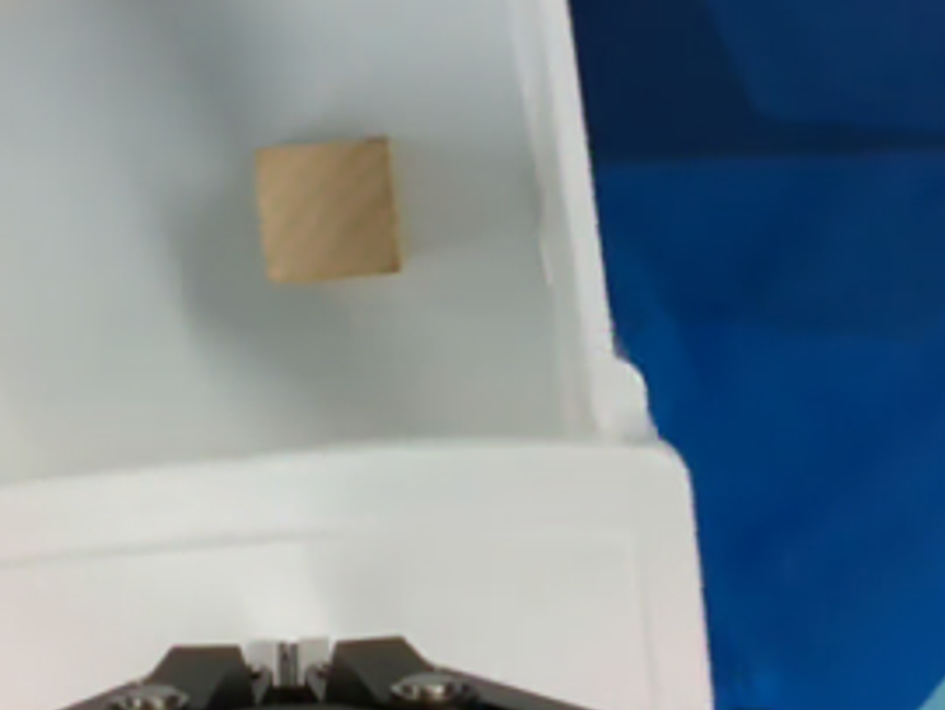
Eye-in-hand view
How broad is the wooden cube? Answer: Around 1.2 inches
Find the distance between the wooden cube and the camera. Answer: Around 13.8 inches
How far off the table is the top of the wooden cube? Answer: Around 5.3 inches
